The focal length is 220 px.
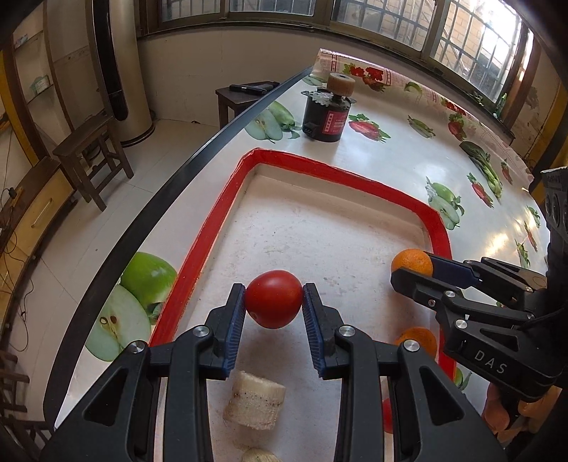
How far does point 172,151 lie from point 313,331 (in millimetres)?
1622

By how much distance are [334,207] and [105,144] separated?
1.584m

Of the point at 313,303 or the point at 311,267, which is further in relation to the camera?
the point at 311,267

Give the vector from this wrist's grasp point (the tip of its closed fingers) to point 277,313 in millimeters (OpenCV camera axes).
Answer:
(2, 6, -25)

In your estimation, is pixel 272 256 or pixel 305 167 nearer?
pixel 272 256

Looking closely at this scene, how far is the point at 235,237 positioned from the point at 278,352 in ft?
0.298

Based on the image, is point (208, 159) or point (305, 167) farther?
point (208, 159)

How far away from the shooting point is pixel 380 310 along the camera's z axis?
0.147 m

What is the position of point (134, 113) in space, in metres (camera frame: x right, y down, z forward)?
(-1.066, -0.920, 1.255)

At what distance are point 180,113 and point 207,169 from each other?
1.819 meters

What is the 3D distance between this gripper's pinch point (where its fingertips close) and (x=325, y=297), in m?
0.044

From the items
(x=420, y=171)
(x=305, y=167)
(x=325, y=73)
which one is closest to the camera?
(x=305, y=167)

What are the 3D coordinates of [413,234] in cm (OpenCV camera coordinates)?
(14.5, 0.2, 19.2)

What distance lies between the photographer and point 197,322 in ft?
0.427

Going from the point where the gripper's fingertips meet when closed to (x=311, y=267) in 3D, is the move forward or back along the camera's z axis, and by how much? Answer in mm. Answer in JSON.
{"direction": "forward", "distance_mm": 31}

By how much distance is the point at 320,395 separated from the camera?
111 mm

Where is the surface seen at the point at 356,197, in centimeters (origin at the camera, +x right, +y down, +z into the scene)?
(8.1, -3.4, 19.8)

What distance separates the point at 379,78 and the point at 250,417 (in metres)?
0.544

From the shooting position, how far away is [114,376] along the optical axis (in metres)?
0.047

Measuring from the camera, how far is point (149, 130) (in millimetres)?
1478

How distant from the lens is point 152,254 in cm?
14.0

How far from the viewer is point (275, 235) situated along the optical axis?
0.174m

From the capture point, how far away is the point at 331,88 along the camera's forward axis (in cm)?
21.4

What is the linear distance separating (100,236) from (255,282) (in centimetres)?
128.0

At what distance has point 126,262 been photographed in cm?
13.7

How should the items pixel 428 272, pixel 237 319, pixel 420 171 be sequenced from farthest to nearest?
pixel 420 171
pixel 428 272
pixel 237 319

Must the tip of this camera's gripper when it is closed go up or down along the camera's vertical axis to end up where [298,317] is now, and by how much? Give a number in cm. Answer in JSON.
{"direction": "down", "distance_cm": 2.2}
